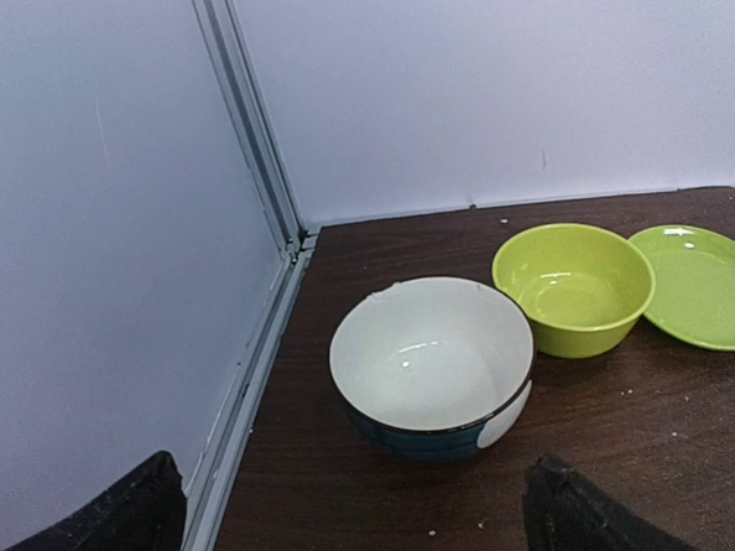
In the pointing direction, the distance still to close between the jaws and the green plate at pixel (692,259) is 20.5 cm.
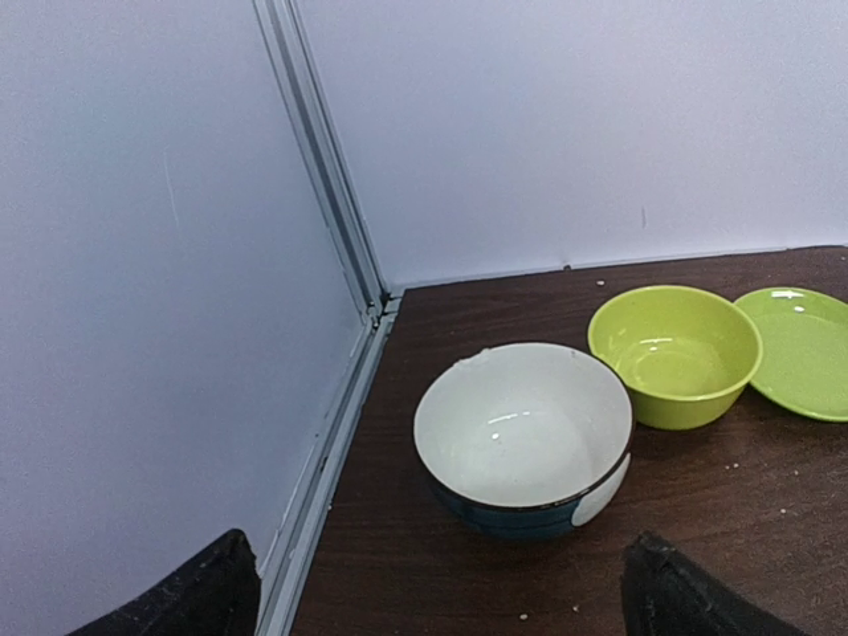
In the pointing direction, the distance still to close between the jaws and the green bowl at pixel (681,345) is 19.8 cm.
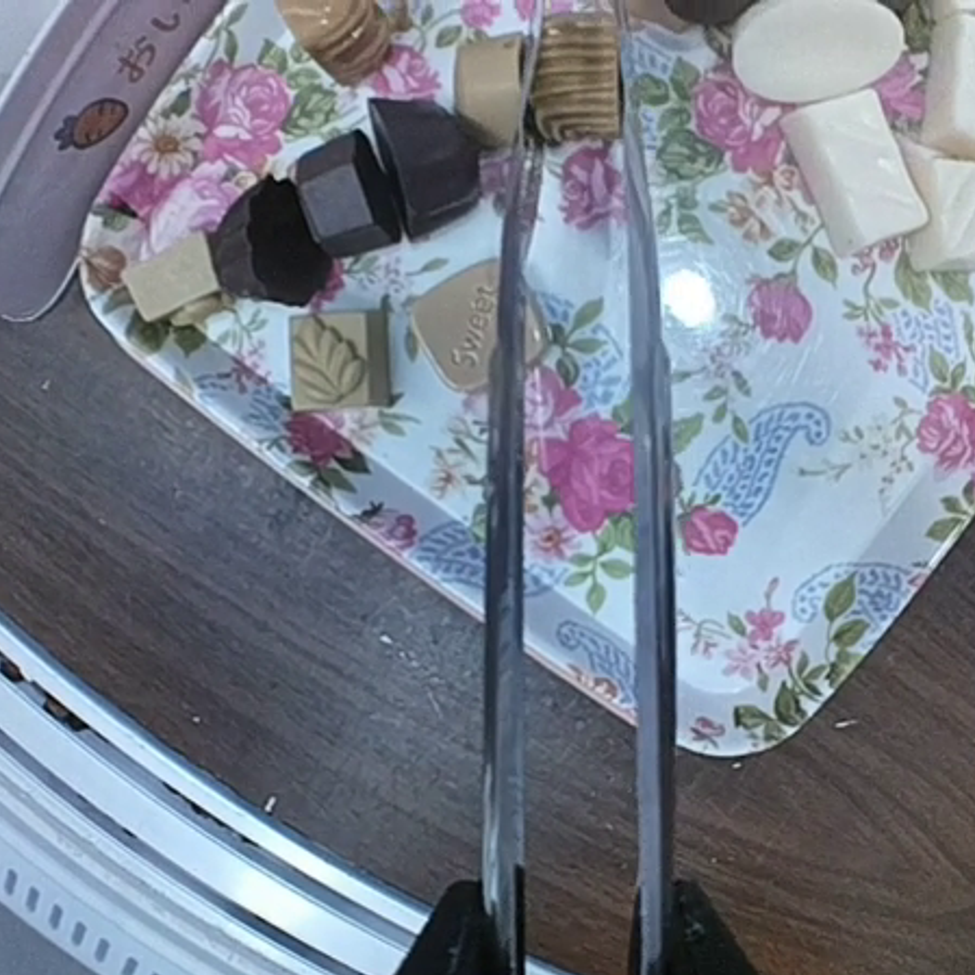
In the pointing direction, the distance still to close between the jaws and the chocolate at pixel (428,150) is 8.3 cm.
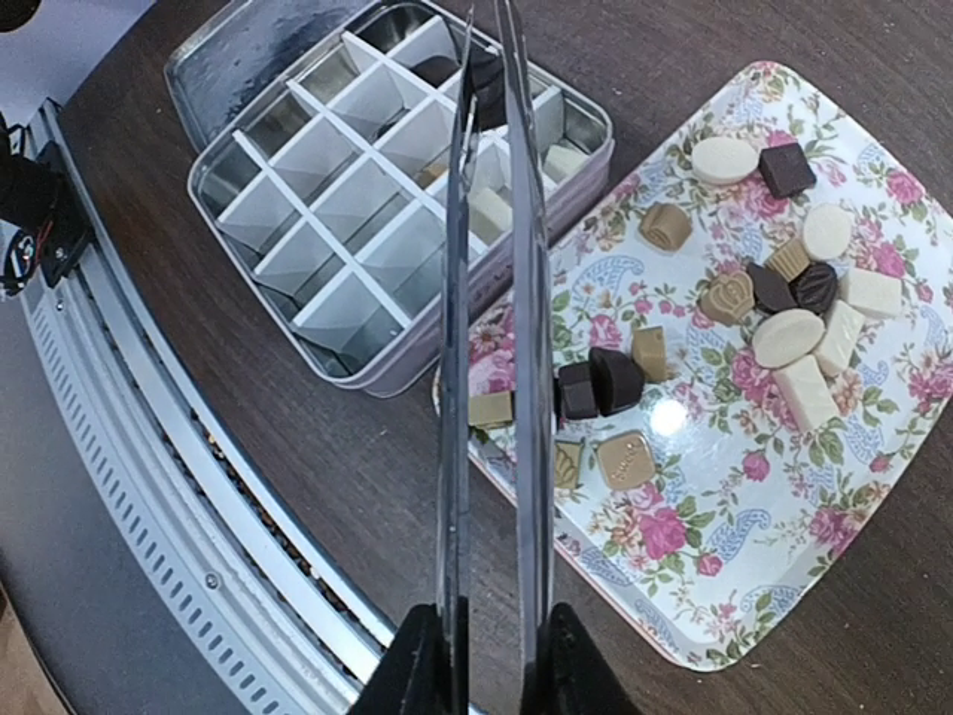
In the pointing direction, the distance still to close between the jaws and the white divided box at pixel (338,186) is 19.1 cm.
